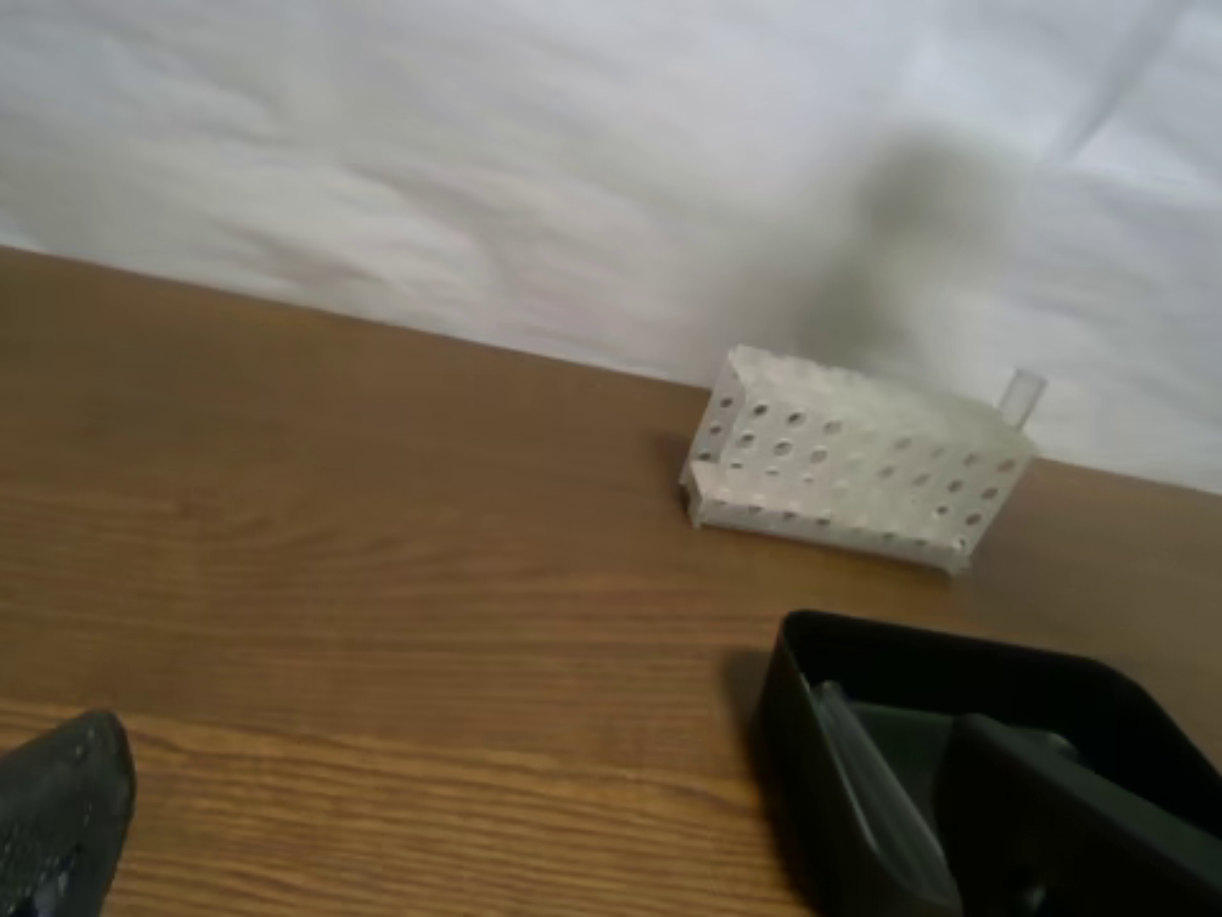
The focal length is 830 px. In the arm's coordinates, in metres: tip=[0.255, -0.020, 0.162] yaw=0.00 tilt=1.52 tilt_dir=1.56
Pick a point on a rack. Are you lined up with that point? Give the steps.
Rack: pixel (849, 464)
Where the gripper would land if lowered straight down: below the picture
Error right in the picture ~ 0.211 m
Error up in the picture ~ 0.360 m
Picture right, in the arm's axes = (cos(yaw), sin(yaw)) = (cos(0.00), sin(0.00)) = (1.000, 0.000)
Picture up, in the arm's axes = (-sin(yaw), cos(yaw)) = (0.000, 1.000)
Move = error right * picture right + error up * picture up = 0.211 * (1.000, 0.000) + 0.360 * (0.000, 1.000) = (0.211, 0.360) m
Goal = tip + move = (0.255, -0.020) + (0.211, 0.360) = (0.466, 0.340) m
Distance to move = sqrt(0.211**2 + 0.360**2) = 0.417 m
Lined up (within 0.02 m)? 0.417 >= 0.02, so no
